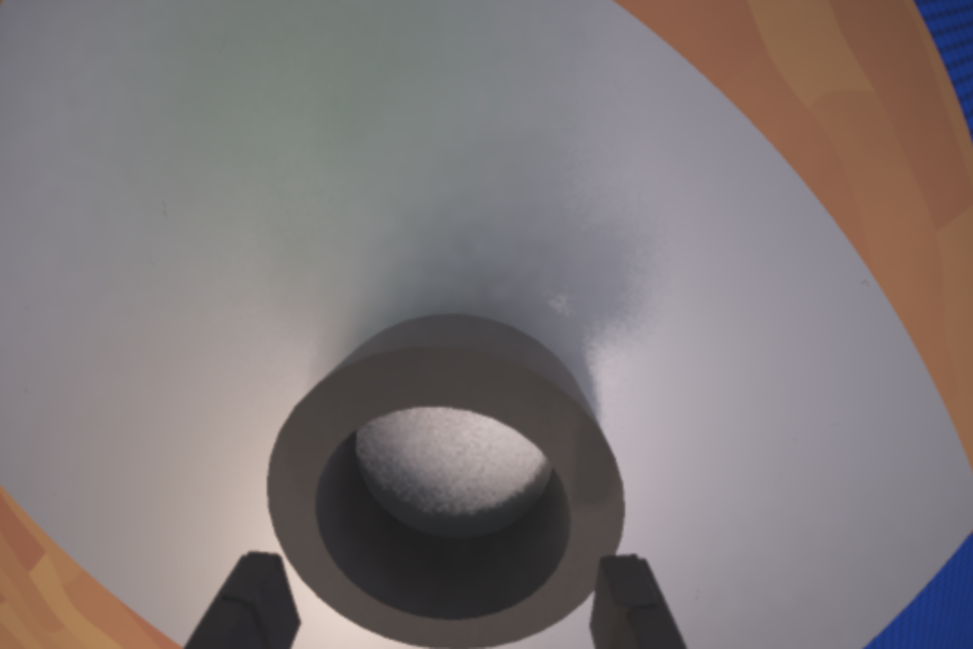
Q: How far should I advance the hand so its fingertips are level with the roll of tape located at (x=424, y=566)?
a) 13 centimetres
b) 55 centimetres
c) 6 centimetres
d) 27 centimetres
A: c)
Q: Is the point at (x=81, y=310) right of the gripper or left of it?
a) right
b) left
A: b)
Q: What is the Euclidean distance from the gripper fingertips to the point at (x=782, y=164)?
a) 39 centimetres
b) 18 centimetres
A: b)
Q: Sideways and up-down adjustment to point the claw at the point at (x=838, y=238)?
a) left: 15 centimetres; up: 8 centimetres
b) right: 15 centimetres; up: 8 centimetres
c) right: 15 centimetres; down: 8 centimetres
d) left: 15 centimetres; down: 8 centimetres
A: b)
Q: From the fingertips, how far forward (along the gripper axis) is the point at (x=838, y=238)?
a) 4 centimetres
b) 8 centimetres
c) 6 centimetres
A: b)
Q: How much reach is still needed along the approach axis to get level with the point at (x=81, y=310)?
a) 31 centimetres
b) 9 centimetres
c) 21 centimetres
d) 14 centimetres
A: b)
